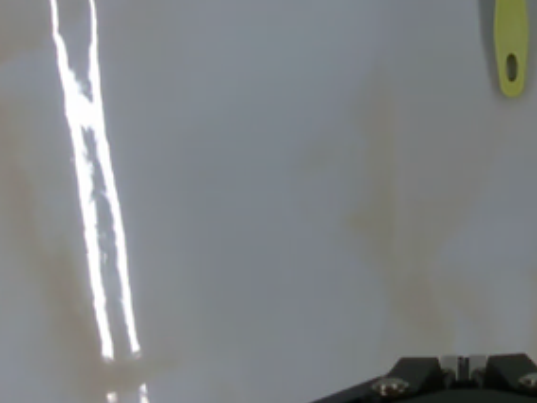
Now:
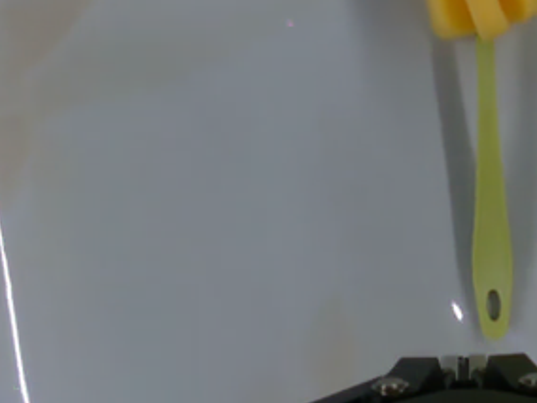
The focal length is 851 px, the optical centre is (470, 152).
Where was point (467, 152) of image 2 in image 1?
out of view
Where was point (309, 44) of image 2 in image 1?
out of view
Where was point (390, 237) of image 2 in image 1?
[425, 11]
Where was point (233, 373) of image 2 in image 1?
[293, 123]
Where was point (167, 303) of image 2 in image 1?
[239, 63]
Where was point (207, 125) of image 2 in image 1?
out of view
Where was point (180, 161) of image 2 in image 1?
out of view
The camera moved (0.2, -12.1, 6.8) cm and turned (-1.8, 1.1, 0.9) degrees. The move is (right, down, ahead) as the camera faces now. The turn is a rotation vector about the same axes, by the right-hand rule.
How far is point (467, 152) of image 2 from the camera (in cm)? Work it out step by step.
Match in image 1: out of view, so can't triangulate
Estimated depth ≈ 36.3 cm
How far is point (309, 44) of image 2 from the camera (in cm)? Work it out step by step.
Match in image 1: out of view, so can't triangulate
Estimated depth ≈ 36.2 cm
